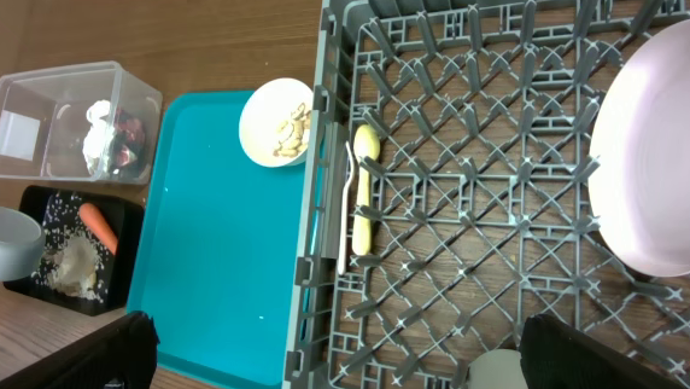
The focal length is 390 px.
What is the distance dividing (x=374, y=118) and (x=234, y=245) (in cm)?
26.7

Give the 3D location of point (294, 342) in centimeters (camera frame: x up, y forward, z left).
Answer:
(-14.8, 39.3, 5.0)

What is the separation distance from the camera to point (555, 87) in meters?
0.424

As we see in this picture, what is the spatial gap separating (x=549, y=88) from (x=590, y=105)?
5.8 centimetres

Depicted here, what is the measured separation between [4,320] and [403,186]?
0.775 metres

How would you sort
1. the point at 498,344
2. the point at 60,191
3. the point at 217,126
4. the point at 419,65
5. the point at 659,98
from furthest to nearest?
1. the point at 60,191
2. the point at 217,126
3. the point at 419,65
4. the point at 498,344
5. the point at 659,98

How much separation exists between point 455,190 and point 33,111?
788 mm

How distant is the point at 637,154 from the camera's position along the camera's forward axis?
327 mm

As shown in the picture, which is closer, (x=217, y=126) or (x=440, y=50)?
(x=440, y=50)

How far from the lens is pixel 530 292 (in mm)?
399

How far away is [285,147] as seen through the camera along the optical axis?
1.769ft

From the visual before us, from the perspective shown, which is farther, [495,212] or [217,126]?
[217,126]

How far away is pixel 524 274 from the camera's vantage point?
0.404 metres

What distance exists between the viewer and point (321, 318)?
1.452 ft

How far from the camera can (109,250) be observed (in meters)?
0.620

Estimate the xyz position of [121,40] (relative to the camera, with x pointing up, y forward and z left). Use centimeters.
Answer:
(29.4, 73.3, 42.8)

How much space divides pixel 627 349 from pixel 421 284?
0.641 feet

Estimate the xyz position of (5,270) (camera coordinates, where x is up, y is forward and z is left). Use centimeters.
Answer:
(-9.7, 49.1, 43.6)

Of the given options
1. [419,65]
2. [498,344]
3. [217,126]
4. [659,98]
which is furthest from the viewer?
[217,126]

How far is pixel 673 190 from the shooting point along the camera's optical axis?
297 mm

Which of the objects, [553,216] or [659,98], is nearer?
[659,98]

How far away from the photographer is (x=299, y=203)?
52.6cm

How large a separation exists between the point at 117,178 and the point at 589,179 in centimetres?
61.3
